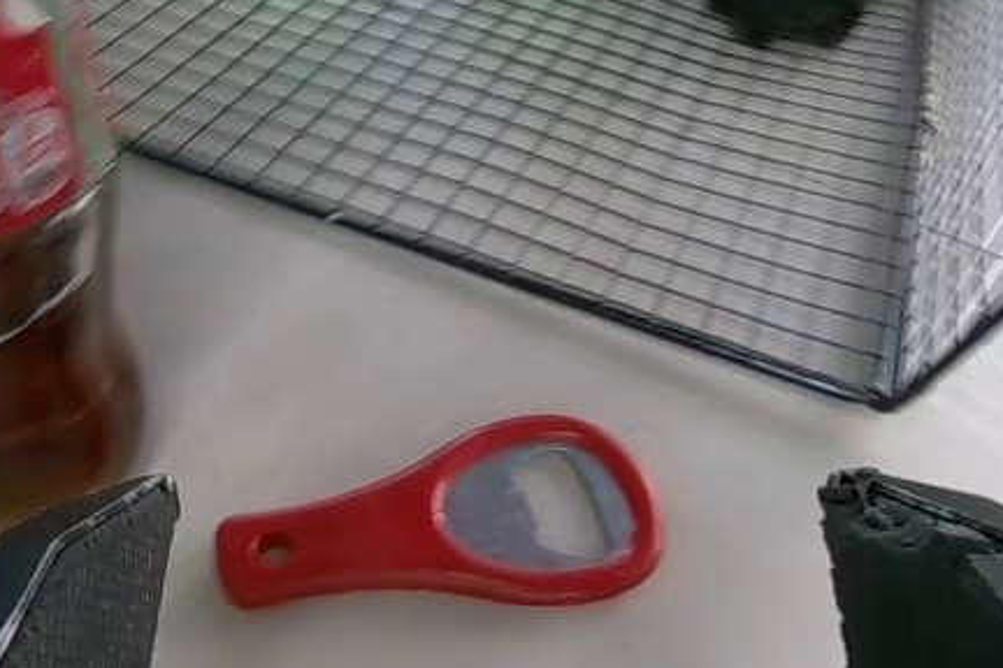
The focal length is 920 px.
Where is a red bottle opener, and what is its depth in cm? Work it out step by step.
Location: (446, 525)
Opposite edges: (260, 514), (657, 508)
Span in the image = √((657 − 260)² + (514 − 508)²) = 397 px
Real span ≈ 8.1 cm
Depth = focal length × real span / span in the image = 920 × 8.1 / 397 = 18.8 cm
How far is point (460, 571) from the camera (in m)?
0.18
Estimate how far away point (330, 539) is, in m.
0.18
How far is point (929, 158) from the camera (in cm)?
27.8
